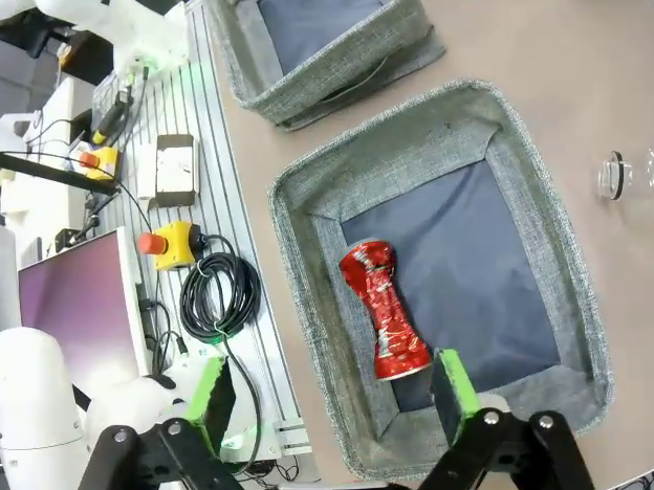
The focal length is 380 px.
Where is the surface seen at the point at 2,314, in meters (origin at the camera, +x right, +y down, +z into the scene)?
(-0.886, 0.184, 0.754)

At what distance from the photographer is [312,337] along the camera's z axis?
0.309 m

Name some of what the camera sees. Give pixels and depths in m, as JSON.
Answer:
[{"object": "crushed red can", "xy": [385, 323], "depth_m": 0.319}, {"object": "grey woven basket", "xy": [305, 258], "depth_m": 0.348}]

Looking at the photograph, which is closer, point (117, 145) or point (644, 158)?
point (644, 158)

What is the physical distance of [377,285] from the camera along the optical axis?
1.077 feet

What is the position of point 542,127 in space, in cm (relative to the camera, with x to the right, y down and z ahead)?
(20.8, -11.5, 31.5)

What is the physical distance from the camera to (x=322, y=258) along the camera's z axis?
1.247 ft

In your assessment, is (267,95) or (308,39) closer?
(267,95)

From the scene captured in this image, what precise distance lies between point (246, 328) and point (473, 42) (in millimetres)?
517

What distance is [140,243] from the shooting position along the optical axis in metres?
0.600

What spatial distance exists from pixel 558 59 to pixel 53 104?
1.223 meters

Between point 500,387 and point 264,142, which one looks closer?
point 500,387

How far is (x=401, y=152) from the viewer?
0.356 metres

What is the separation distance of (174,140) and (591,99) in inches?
26.71

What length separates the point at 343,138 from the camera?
12.27 inches

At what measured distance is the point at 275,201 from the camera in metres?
0.342

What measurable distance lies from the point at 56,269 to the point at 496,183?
2.819ft

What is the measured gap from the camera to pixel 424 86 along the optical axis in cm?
37.2
